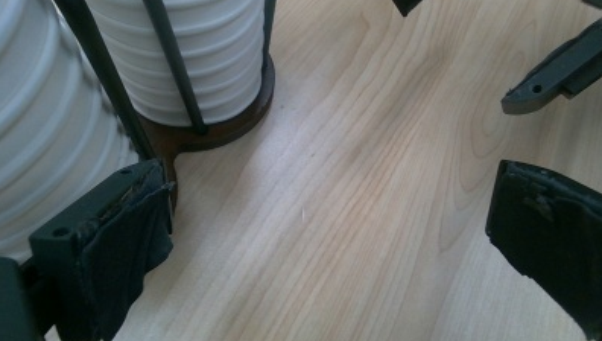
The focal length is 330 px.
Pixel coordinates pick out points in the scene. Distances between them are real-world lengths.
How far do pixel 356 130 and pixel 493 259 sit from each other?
0.371 feet

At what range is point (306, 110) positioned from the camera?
0.226 meters

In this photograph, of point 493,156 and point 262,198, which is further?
point 493,156

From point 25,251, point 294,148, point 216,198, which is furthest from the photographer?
point 294,148

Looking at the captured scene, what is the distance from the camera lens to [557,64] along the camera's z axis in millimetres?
123

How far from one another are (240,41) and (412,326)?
0.169 metres

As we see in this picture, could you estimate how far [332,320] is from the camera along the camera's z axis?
0.169 meters

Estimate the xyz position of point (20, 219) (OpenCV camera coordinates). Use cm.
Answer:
(-8.5, 1.5, 9.8)

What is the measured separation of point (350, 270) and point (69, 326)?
0.467ft

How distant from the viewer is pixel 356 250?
187mm

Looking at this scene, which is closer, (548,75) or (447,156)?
(548,75)

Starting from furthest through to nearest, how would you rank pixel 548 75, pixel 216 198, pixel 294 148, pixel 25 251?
pixel 294 148 → pixel 216 198 → pixel 548 75 → pixel 25 251

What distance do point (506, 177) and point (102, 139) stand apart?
126 millimetres

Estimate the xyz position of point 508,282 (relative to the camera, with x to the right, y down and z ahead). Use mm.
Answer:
(119, 64, 190)

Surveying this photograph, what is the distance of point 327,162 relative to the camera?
210 millimetres

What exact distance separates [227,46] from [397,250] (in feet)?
0.467

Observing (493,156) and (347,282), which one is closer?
(347,282)

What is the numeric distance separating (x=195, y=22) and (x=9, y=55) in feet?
0.234

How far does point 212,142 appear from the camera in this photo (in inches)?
7.71

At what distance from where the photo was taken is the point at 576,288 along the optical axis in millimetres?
67

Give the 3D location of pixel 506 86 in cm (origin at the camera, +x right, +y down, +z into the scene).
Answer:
(16.2, -6.7, 26.1)

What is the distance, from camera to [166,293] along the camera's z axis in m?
0.164

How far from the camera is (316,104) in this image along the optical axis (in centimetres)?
22.9
